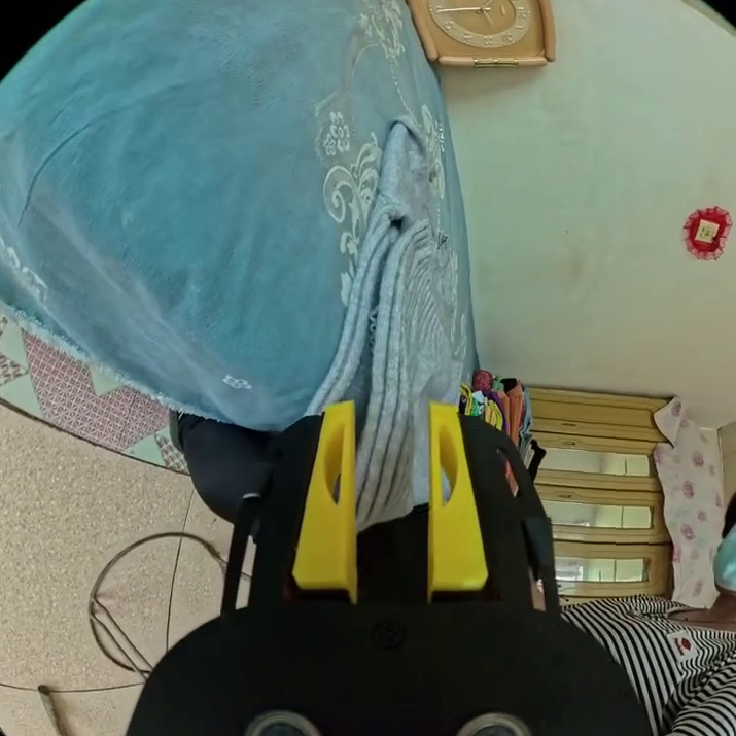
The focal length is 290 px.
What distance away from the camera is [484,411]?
2.941 feet

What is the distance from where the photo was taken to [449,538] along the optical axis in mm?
62

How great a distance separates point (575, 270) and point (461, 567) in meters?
1.395

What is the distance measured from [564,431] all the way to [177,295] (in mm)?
2094

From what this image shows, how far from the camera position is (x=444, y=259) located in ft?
1.970

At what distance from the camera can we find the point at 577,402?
1.690 metres

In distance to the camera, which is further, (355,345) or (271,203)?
(355,345)

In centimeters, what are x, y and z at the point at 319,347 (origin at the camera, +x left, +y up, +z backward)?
(3.4, 1.5, -20.5)

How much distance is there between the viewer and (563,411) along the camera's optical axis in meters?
1.695

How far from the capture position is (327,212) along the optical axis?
0.197 m

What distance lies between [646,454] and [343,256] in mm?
2268

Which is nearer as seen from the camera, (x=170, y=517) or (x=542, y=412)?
(x=170, y=517)

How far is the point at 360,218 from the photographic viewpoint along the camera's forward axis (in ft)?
0.825

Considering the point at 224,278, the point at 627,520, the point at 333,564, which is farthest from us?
the point at 627,520

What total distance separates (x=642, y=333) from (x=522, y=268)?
0.836 m

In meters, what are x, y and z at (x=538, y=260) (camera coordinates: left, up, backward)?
(-0.712, 0.482, -1.066)

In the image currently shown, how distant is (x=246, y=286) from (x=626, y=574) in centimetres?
226.9

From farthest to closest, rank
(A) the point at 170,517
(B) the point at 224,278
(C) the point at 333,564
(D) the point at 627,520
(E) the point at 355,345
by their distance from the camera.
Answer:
(D) the point at 627,520
(A) the point at 170,517
(E) the point at 355,345
(B) the point at 224,278
(C) the point at 333,564

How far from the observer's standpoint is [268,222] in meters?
0.145

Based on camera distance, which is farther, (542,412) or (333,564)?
(542,412)

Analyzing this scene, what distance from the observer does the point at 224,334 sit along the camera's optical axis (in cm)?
15.0

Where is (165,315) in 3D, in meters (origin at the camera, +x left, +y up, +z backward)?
(0.103, 0.030, -0.127)

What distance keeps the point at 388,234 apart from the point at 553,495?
1.902m
